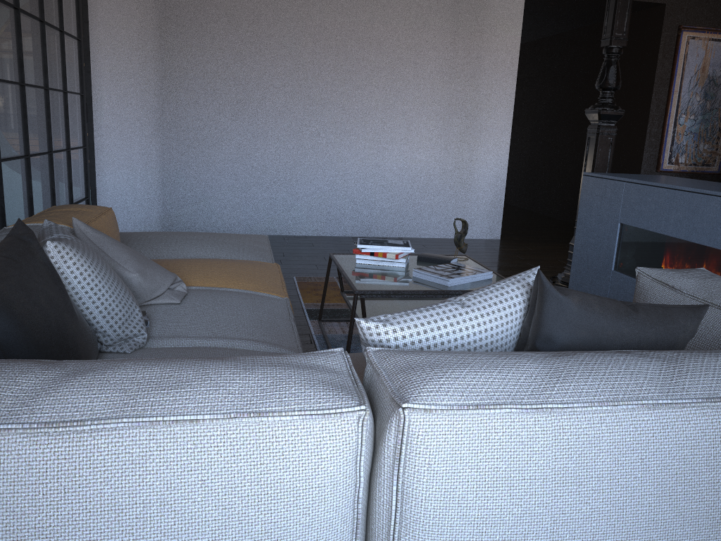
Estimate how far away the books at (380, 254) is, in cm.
311.1
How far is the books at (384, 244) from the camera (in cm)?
312.3
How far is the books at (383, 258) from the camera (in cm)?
313.9
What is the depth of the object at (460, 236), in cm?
327.3
